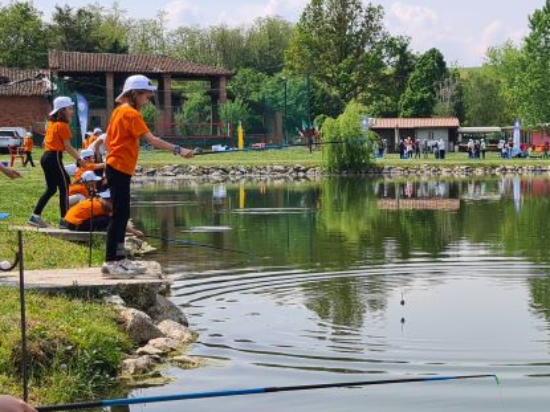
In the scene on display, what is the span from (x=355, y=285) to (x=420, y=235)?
7.16m

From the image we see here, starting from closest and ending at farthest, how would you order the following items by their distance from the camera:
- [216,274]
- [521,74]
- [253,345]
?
[253,345] < [216,274] < [521,74]

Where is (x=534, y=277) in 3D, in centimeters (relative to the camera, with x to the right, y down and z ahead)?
(322, 89, 1537)

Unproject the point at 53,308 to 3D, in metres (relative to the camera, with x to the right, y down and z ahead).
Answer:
(-1.80, 0.85, 10.72)

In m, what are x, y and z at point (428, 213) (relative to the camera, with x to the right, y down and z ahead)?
(3.38, 0.17, 27.54)

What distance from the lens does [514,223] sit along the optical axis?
958 inches

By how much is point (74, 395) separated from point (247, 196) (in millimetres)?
28159

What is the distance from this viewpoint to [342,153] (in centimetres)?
4986

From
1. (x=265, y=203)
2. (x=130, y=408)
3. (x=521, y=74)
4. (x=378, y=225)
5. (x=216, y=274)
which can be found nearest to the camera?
(x=130, y=408)

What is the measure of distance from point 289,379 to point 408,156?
6171 cm

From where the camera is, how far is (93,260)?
14.8 m

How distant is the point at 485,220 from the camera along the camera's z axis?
25.3 m

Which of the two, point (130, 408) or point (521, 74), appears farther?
point (521, 74)

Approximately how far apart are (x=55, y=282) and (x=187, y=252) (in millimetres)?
7873

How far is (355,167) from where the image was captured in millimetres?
50079

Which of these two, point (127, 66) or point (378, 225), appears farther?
point (127, 66)

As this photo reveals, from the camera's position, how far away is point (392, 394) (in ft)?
30.5

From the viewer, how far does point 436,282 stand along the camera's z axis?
49.4 feet

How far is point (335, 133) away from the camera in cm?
4979

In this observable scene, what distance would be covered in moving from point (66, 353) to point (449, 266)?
8080mm

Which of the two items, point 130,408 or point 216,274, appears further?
point 216,274

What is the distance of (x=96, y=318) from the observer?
10595 mm

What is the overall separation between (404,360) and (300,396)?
1.21 metres
